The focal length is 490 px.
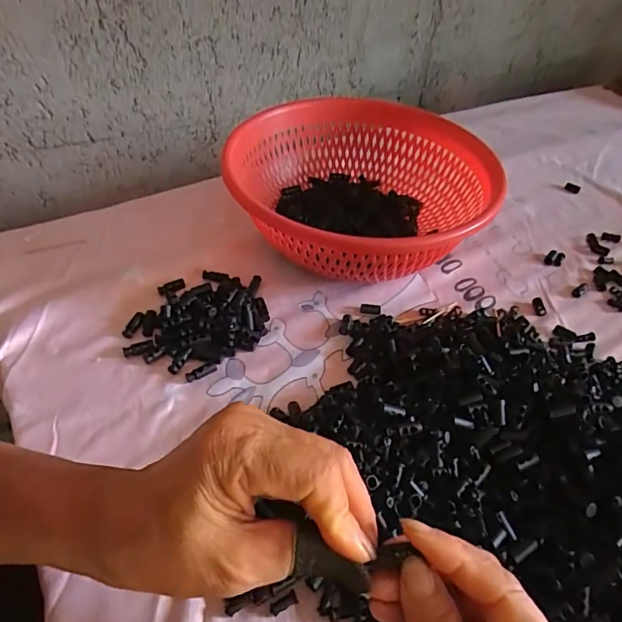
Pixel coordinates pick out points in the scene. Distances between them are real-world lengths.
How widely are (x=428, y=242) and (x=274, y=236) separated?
0.130 meters

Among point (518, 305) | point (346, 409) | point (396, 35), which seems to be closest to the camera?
point (346, 409)

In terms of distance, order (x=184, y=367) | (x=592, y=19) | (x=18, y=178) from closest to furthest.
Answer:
(x=184, y=367) < (x=18, y=178) < (x=592, y=19)

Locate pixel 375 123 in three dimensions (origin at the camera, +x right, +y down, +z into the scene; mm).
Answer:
(73, -211, 550)

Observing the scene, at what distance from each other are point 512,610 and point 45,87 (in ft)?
2.475

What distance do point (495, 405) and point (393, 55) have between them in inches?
29.02

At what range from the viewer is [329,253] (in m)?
0.401

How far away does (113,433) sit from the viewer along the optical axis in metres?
0.356

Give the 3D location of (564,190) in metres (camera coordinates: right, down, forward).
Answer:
(0.319, -0.152, 0.616)

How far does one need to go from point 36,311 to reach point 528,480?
41.0 cm

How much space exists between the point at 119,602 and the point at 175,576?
115 millimetres

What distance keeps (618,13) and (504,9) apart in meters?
0.315

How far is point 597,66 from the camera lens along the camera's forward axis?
1.133 m

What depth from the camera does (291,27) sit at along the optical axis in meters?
0.757

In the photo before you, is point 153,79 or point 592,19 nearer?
point 153,79

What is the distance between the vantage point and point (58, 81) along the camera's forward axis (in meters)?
0.656

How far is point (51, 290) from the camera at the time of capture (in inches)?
17.51

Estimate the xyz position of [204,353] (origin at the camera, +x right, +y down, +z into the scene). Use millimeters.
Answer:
(-87, 35, 401)

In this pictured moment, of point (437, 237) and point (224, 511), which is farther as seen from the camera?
point (437, 237)

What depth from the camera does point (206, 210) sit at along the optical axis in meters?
0.534

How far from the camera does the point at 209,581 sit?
0.198 meters

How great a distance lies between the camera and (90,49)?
2.130 feet

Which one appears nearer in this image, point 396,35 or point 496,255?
point 496,255
